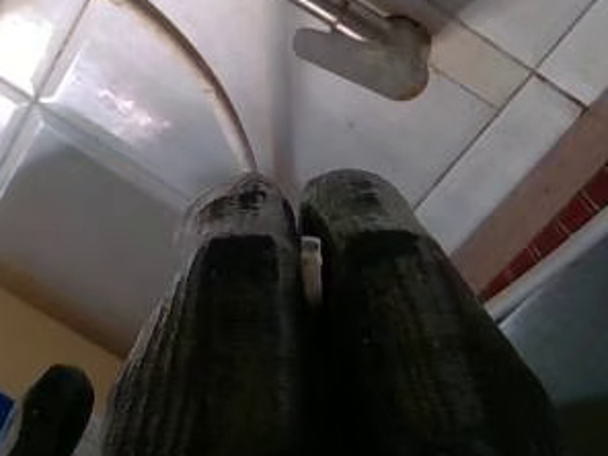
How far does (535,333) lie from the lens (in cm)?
44.4

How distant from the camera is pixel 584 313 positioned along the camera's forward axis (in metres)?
0.434

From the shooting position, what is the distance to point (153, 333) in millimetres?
69

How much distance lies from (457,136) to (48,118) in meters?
0.263

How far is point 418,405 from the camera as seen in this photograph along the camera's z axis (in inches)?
2.44

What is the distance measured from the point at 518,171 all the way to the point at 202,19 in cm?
20.9

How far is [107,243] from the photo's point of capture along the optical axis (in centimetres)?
57.3

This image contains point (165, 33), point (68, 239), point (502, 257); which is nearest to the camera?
point (165, 33)

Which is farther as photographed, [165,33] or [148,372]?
[165,33]

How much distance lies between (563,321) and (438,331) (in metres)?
0.392

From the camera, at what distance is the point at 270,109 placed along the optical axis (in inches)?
19.83

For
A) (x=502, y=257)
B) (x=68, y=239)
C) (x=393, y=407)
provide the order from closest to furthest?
(x=393, y=407) < (x=502, y=257) < (x=68, y=239)

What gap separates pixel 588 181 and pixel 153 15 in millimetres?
235

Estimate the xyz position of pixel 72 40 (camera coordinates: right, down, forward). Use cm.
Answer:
(-14.7, -11.9, 50.1)

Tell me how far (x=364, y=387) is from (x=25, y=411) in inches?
5.88

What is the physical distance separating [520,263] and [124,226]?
0.265m

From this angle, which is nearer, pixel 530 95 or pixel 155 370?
pixel 155 370

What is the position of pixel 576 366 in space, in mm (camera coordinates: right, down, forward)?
(139, 70, 449)

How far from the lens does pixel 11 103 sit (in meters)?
0.531

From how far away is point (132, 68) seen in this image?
50.5 cm

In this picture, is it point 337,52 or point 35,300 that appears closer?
point 337,52

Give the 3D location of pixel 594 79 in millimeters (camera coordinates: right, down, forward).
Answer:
(161, -84, 468)

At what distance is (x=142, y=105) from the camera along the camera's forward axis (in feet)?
1.695
